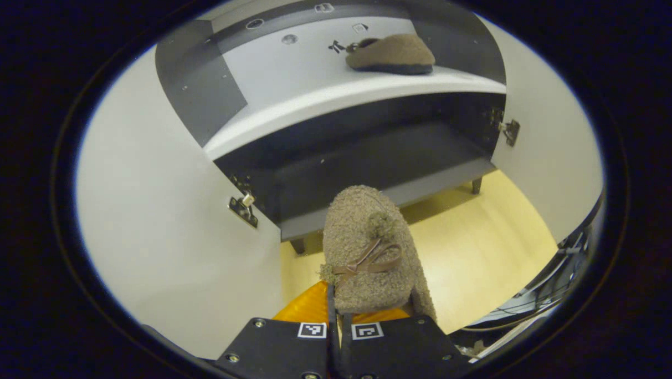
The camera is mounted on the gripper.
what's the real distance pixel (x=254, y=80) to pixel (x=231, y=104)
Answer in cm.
My estimate is 11.1 cm.

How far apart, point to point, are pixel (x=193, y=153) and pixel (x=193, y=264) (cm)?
13.2 cm

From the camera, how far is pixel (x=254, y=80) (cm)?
32.1 cm.

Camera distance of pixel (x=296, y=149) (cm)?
About 39.9 cm from the camera.

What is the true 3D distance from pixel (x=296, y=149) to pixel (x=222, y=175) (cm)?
22.8 cm or so.

